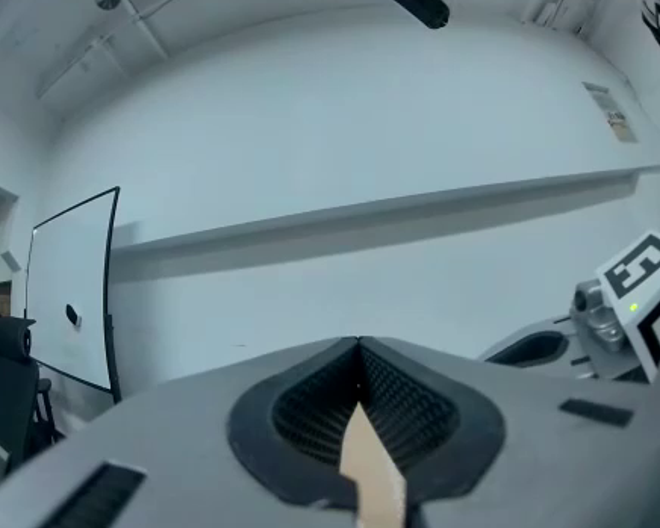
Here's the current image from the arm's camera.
(1) Depth of point column 223, row 53 from the viewer, in centimeters?
Solution: 104.8
(2) Which is closer to where the photo was taken from, point column 317, row 176 or point column 267, row 37?
Solution: point column 317, row 176
(3) Tell me how far into the scene point column 450, row 88 sits, measured from the camera. Answer in centimeters.
Solution: 80.5
(4) Point column 474, row 52 — depth, in centimeters?
Solution: 80.5
(5) Tell me the distance from the viewpoint to point column 301, row 208. Answer in centimeters.
Solution: 83.9
